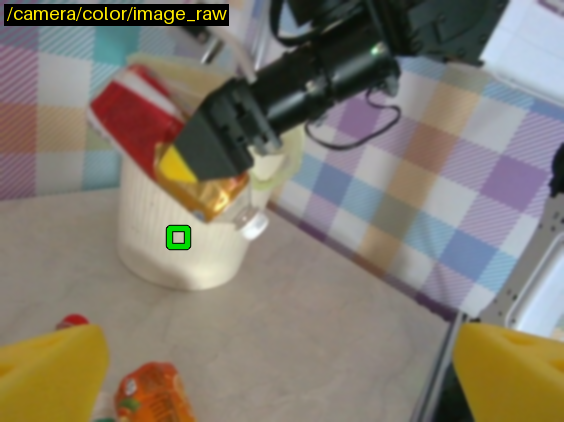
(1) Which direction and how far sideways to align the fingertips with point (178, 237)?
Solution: 14.0 centimeters to the left
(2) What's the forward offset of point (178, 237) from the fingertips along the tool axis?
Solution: approximately 35.5 centimeters
